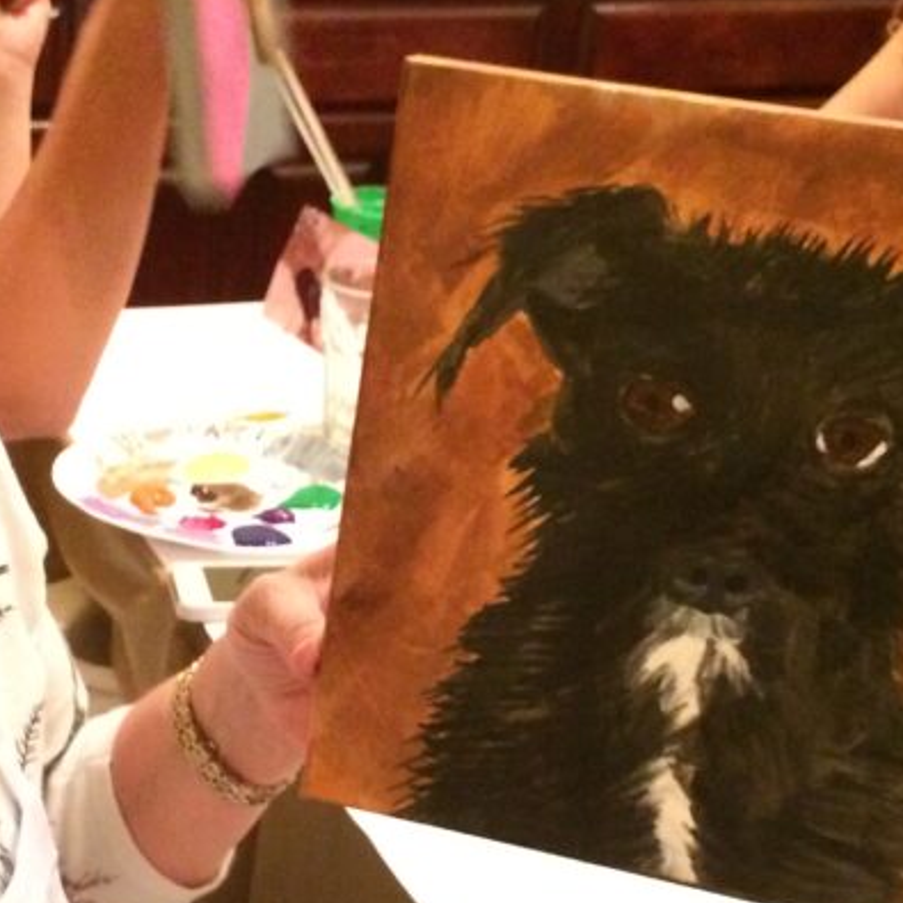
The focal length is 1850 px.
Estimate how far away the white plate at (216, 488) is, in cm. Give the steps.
Endpoints: (51, 484), (345, 484)
Actual size ≈ 24.0 cm
Apparent size = 345 - 51 = 294 px
Depth = focal length · actual size / apparent size = 1850 · 24.0 / 294 = 151.0 cm
